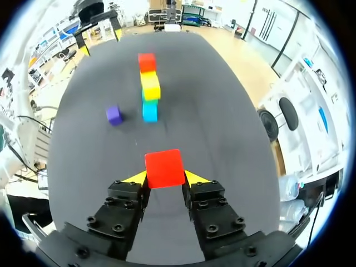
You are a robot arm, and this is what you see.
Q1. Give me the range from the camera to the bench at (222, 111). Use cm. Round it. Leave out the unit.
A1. 29

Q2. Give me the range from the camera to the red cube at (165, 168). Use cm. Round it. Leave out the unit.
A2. 10

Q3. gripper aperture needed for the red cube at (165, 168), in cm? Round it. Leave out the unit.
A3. 3

